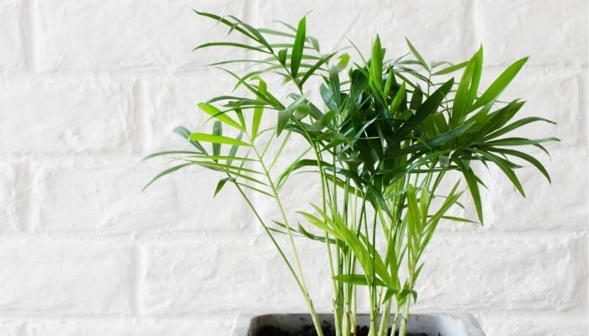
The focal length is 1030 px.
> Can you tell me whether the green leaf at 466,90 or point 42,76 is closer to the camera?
green leaf at 466,90
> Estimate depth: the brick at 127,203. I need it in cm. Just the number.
109.5
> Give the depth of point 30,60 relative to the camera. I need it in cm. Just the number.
109.9
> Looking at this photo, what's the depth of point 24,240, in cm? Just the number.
110.6
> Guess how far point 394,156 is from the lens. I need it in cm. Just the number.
82.1
